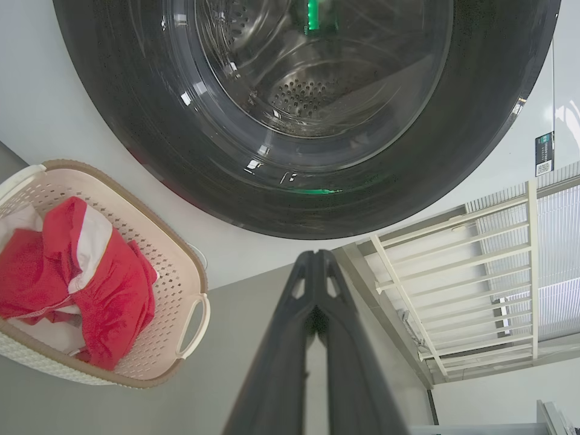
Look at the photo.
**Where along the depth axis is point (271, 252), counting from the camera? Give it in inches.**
approx. 19.8 inches

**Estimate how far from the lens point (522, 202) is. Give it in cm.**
approx. 135.0 centimeters

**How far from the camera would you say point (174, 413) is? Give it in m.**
approx. 0.562 meters

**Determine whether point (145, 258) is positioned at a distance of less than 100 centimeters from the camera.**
yes

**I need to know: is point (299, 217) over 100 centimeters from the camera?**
no

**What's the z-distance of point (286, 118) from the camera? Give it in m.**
approx. 0.422 meters

